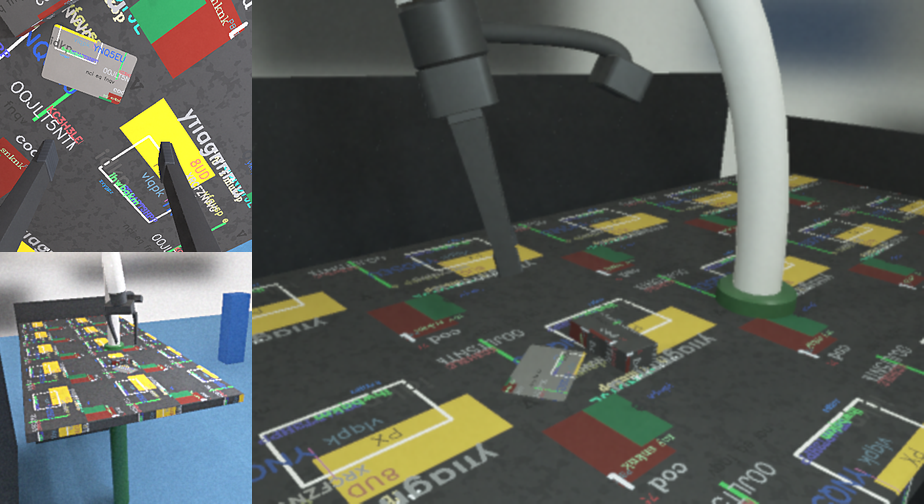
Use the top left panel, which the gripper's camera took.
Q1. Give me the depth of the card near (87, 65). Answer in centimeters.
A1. ~23.3 centimeters

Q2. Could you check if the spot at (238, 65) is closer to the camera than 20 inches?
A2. yes

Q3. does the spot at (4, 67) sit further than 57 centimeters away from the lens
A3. no

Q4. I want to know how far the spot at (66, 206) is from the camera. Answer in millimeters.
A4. ~304 millimeters

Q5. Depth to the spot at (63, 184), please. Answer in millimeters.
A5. ~290 millimeters

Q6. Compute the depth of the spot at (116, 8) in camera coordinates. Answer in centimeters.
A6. ~21.5 centimeters

